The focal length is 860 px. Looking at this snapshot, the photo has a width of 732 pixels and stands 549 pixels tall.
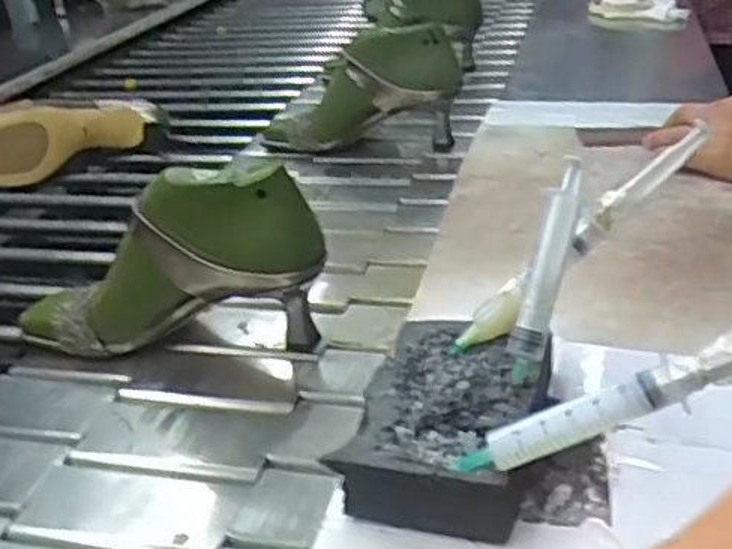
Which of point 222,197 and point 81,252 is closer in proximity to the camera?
point 222,197

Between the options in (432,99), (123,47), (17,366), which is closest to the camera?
(17,366)

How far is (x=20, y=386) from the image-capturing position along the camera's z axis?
614 mm

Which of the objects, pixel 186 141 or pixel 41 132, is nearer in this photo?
pixel 41 132

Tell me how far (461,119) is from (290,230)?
1.799 feet

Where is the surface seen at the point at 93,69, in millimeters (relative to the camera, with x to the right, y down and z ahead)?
(-461, -347, 1468)

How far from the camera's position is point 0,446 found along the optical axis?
55.2cm

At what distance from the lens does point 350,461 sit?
372 mm

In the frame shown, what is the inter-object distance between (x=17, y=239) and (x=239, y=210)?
1.188 ft

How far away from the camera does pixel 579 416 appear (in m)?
0.342

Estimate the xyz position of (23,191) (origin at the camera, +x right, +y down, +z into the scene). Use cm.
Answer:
(-37.8, -9.2, 96.0)

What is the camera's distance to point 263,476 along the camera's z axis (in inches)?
19.79

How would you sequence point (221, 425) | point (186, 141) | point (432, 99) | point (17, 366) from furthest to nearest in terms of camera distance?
point (186, 141), point (432, 99), point (17, 366), point (221, 425)

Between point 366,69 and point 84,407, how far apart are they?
0.504 meters

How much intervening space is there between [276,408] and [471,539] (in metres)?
0.222

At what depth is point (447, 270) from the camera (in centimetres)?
59.6

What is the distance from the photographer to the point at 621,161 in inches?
30.03

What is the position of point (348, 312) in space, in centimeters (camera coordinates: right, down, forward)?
(-1.3, 2.9, 65.7)

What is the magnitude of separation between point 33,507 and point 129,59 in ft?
3.806

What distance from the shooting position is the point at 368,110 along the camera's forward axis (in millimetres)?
951

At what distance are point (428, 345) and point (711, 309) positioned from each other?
8.25 inches

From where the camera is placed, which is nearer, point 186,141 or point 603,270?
point 603,270

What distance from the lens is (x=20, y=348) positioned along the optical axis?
25.60 inches
